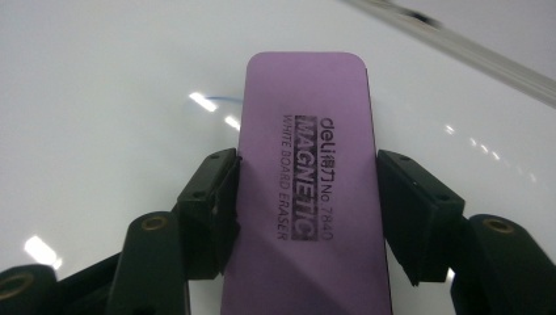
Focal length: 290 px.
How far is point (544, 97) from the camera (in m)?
0.154
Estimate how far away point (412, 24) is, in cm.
16.9
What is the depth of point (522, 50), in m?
0.178
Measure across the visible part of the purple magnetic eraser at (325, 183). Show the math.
Physical span ~ 4.1 cm
Edge pixels: (240, 183), (377, 183)
Span in pixels = 377 - 240 = 137 px
